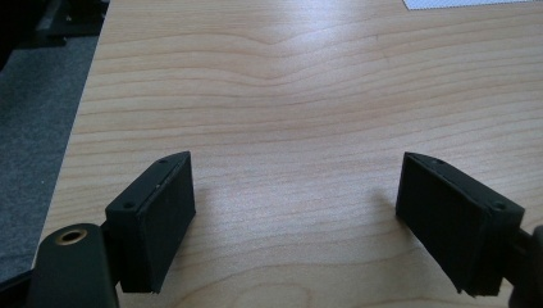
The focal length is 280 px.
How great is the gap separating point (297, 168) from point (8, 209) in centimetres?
104.6

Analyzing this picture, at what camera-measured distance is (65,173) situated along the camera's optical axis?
4.37 inches

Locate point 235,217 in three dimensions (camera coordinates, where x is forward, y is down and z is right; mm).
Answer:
(103, 23, -14)

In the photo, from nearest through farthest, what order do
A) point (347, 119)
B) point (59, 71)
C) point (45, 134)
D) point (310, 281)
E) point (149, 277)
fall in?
point (149, 277) < point (310, 281) < point (347, 119) < point (45, 134) < point (59, 71)

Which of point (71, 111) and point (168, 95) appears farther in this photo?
point (71, 111)

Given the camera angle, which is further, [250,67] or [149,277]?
[250,67]

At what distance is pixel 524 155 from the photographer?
0.114 m

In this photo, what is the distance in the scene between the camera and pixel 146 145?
0.384 feet

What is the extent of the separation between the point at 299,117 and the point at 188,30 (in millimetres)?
82

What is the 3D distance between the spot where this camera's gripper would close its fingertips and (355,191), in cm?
2.5

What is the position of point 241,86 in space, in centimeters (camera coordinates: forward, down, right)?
(13.2, -3.2, -1.4)

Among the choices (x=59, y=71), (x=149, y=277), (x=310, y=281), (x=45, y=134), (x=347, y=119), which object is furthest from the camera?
(x=59, y=71)

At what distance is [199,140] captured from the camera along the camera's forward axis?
0.389 feet

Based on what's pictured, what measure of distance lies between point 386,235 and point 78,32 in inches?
54.50

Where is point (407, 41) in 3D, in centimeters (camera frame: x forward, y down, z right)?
(14.7, -6.0, 7.3)

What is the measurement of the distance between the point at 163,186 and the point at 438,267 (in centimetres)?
9.3

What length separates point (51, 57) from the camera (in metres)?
1.097

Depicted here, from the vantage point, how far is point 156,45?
146mm

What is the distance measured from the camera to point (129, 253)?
6.4cm

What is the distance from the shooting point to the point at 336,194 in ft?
0.350

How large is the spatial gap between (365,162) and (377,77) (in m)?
0.048

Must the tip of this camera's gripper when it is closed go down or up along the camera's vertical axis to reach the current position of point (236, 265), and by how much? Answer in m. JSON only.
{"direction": "down", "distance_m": 0.030}

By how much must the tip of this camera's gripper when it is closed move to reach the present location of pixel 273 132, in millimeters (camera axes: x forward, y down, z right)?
(6, -17, -9)

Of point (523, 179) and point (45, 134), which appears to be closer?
point (523, 179)

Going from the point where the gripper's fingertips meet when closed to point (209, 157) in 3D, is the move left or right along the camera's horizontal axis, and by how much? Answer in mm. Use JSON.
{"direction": "left", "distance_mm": 35}

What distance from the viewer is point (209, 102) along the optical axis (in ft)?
0.420

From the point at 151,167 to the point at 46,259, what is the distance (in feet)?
0.107
